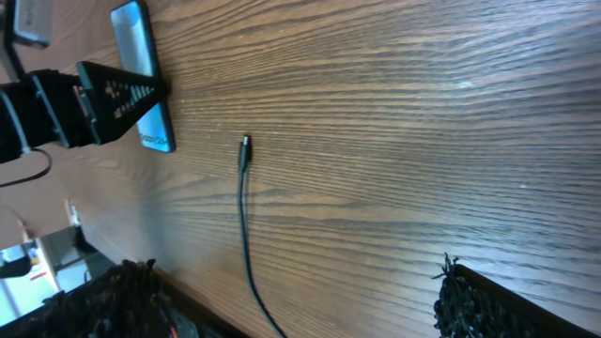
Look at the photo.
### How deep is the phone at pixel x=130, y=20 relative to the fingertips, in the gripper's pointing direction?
approximately 279 mm

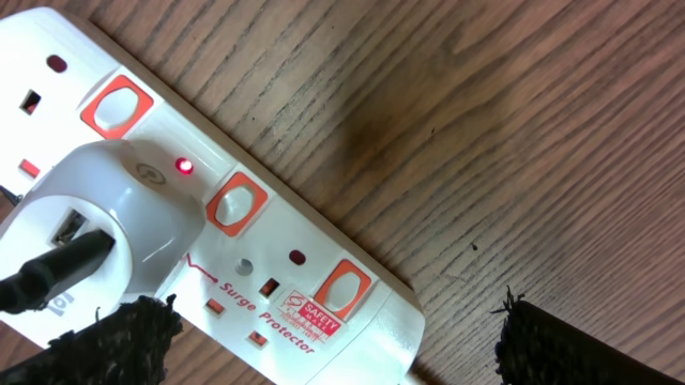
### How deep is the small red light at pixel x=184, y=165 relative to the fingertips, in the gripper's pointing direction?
approximately 50 mm

